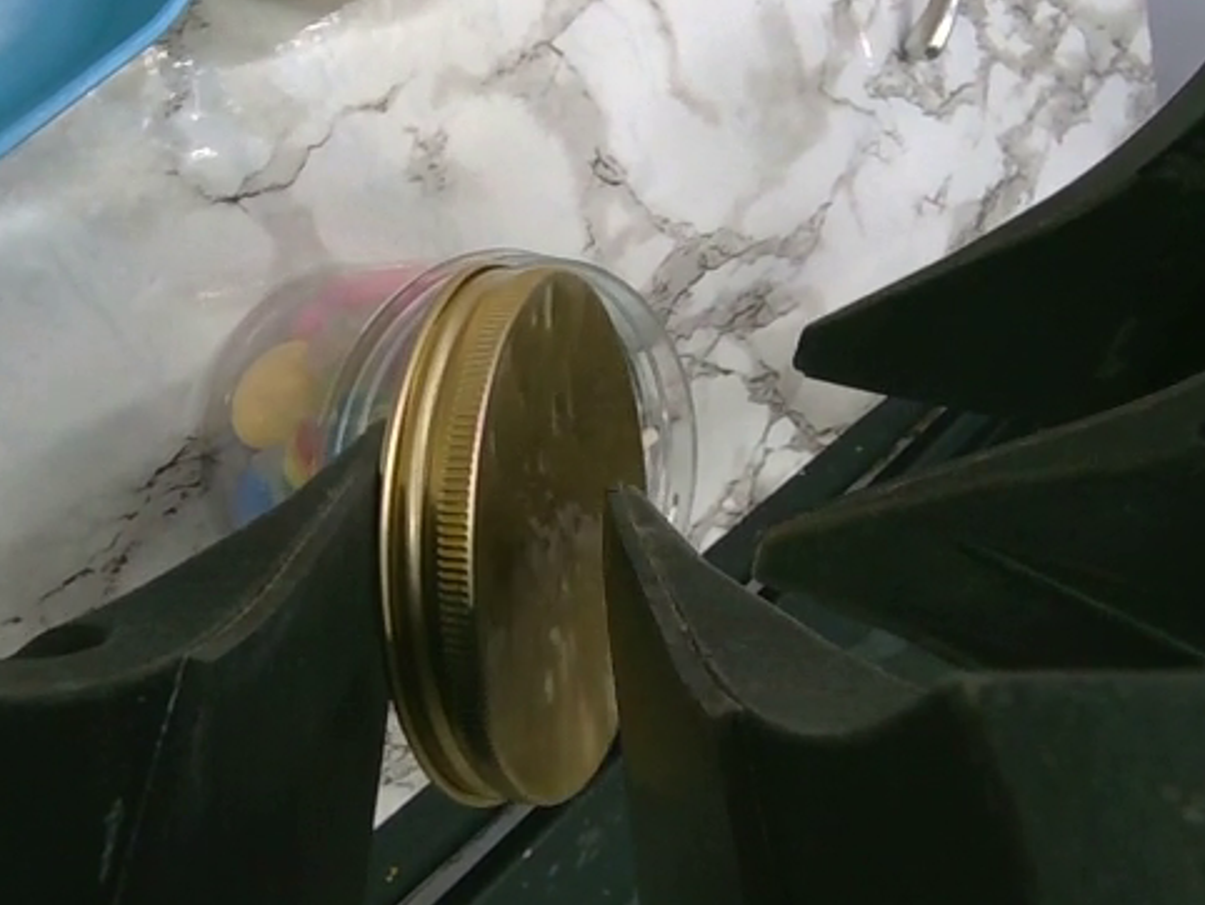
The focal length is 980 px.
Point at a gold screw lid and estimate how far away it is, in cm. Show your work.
Pixel: (513, 426)
Edge pixels: (513, 268), (513, 801)
Size in pixels = 801 - 268 = 533 px
Real size ≈ 7.9 cm
Distance = focal length * real size / size in pixels = 980 * 7.9 / 533 = 14.5 cm
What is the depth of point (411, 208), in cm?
23.3
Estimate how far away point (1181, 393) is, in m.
0.142
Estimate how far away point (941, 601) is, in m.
0.169
